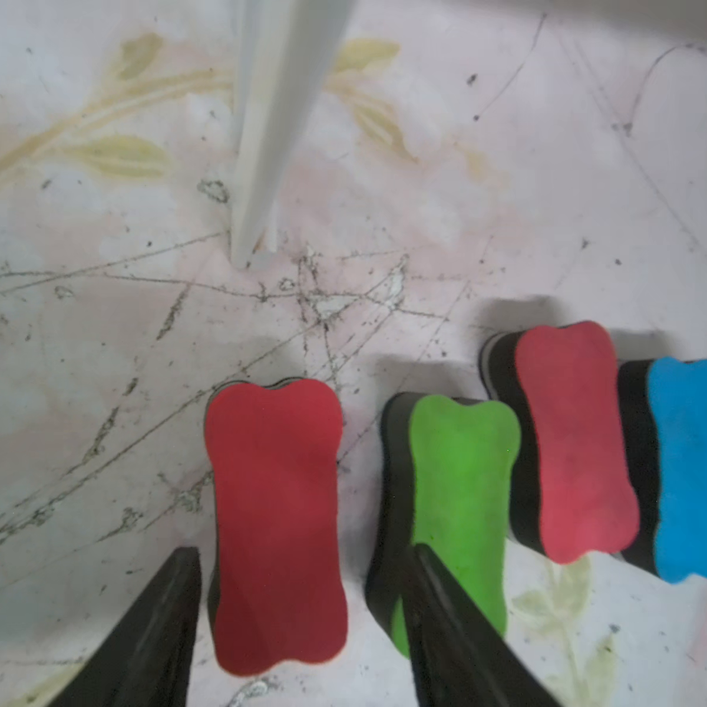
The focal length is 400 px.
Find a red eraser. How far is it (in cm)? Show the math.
Position in the image: (279, 617)
Edge pixels: (217, 529), (336, 525)
Apparent span = sqrt((336 - 217)^2 + (529 - 525)^2) = 119 px
Real span: about 3.2 cm
Distance = focal length * real span / apparent span = 400 * 3.2 / 119 = 10.8 cm
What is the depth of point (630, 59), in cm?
16.4
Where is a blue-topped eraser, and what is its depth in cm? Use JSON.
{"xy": [691, 393], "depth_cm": 13.8}
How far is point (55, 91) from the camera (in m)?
0.118
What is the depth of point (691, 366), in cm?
13.9
